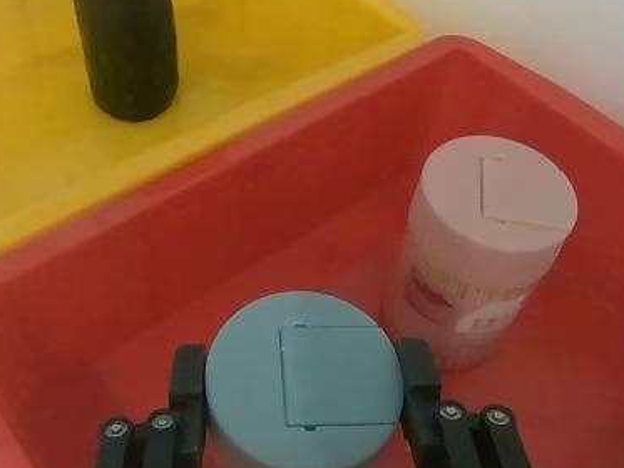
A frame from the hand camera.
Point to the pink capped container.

column 484, row 244

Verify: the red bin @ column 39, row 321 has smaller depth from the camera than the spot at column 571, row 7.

yes

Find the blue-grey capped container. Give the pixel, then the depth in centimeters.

column 303, row 385, 16.0 cm

